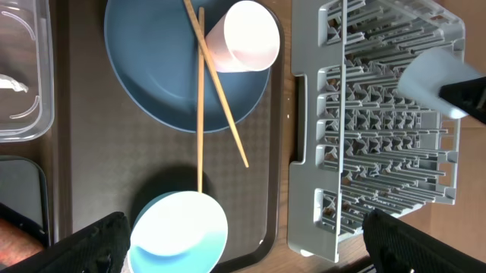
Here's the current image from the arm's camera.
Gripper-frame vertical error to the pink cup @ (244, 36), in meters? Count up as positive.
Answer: 0.051
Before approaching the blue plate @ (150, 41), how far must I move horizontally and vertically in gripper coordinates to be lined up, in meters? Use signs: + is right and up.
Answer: -0.113, 0.046
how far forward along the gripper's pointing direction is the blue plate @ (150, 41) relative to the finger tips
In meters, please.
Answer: 0.246
